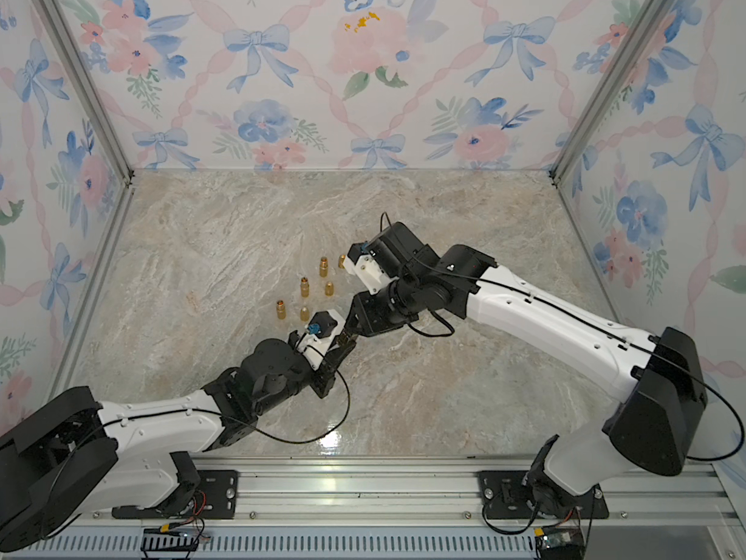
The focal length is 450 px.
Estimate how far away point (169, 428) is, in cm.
53.0
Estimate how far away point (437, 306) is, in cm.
56.9
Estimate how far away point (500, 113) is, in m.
1.128
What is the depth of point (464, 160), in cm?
124.9
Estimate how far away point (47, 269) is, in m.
0.926
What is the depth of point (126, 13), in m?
0.930
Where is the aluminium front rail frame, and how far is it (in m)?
(466, 510), 0.743 m
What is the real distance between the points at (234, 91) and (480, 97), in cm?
59.1
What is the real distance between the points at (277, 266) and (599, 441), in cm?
68.6
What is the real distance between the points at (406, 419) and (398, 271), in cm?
38.3
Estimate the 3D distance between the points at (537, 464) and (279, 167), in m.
0.894
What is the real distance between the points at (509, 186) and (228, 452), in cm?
92.6
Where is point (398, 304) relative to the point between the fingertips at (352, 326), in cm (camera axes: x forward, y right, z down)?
-12.1, 5.7, -6.1
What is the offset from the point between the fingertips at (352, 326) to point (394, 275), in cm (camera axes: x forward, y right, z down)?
-14.2, 4.8, -10.6
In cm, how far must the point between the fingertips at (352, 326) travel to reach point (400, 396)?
20.2
